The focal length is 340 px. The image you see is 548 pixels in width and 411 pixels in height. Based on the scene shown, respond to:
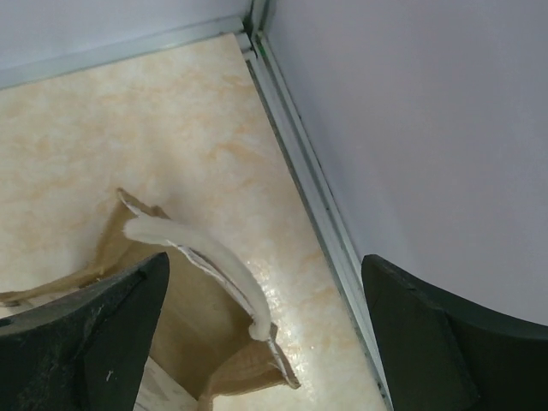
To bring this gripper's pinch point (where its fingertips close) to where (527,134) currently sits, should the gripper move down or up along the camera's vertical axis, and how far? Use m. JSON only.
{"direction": "up", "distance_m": 0.064}

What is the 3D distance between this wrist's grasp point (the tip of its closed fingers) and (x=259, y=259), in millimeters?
293

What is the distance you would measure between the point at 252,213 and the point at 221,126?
125 millimetres

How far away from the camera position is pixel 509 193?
0.223 metres

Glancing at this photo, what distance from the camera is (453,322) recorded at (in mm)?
75

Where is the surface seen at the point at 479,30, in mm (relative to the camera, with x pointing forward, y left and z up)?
(202, -125, 108)

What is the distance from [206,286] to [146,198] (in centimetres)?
13.3

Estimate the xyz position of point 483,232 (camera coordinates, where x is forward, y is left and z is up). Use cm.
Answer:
(25.6, -16.1, -1.9)

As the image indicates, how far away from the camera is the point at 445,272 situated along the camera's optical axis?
314mm

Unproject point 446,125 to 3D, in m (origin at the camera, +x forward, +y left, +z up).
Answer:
(0.251, -0.130, 0.062)

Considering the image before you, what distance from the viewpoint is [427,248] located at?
326 mm

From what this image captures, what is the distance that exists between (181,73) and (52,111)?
0.546ft

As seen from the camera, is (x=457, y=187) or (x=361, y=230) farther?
(x=361, y=230)

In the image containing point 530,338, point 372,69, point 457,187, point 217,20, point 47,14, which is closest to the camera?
point 530,338

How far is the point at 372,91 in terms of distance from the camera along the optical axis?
31.5 centimetres

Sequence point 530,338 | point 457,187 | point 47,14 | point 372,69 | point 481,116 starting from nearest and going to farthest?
1. point 530,338
2. point 481,116
3. point 457,187
4. point 372,69
5. point 47,14

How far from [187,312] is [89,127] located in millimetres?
262

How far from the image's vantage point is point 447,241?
29.7cm

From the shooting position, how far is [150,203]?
1.374 feet

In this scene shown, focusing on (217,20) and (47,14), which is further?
(217,20)

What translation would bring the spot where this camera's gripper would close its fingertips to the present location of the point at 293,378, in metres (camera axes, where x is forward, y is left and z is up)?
(0.124, -0.019, -0.119)

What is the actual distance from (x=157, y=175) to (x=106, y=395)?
0.360 m

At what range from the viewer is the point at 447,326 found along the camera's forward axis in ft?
0.256

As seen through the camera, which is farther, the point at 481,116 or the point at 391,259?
the point at 391,259

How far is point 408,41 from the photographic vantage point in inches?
9.99

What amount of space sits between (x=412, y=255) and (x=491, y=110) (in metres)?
0.179

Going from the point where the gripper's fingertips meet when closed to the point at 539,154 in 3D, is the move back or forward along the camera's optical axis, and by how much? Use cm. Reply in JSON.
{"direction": "forward", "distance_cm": 4.7}
